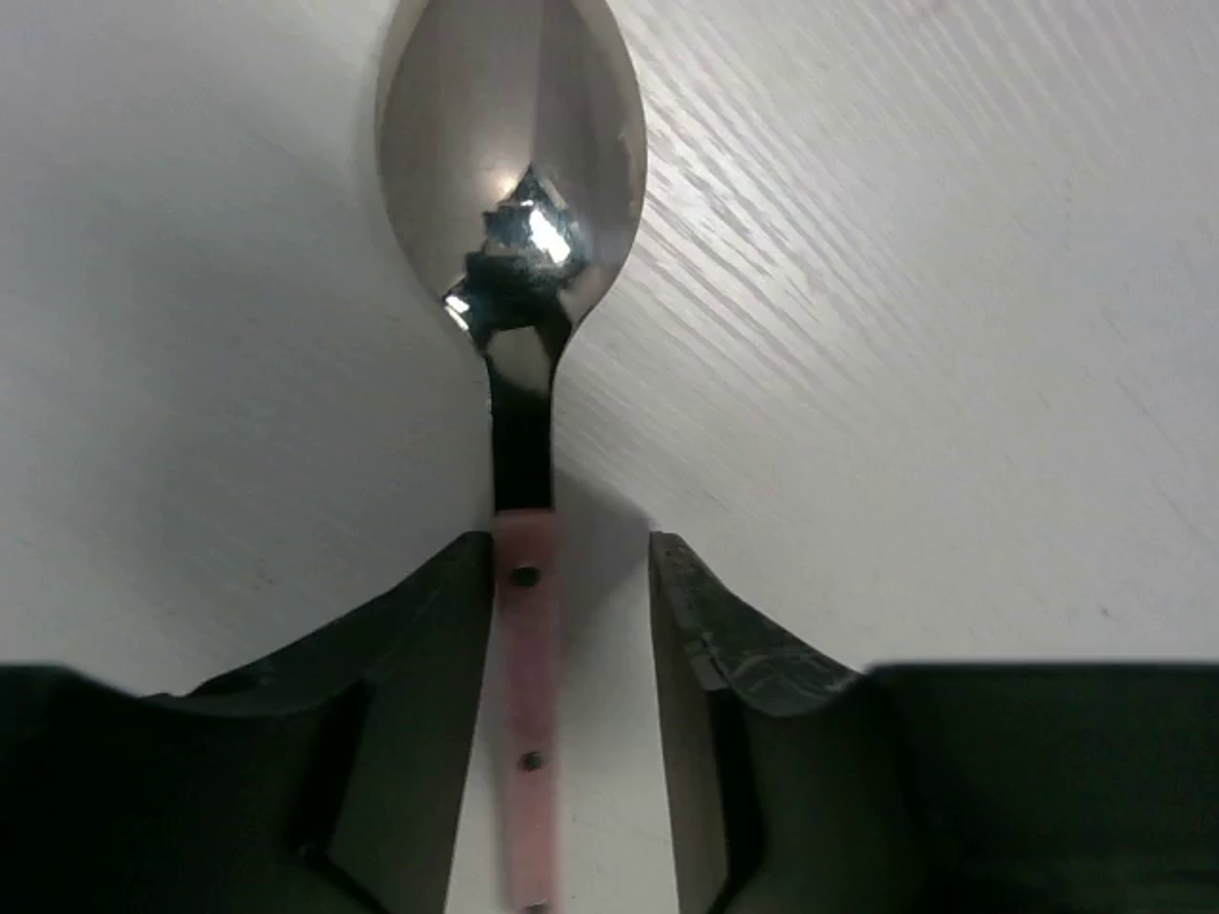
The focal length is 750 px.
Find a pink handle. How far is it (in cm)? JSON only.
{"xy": [526, 600], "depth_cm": 14.6}
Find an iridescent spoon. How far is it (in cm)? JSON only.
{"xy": [509, 143], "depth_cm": 11.6}
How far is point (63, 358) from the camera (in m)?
0.12
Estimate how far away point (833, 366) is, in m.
0.15
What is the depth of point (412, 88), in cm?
11.4
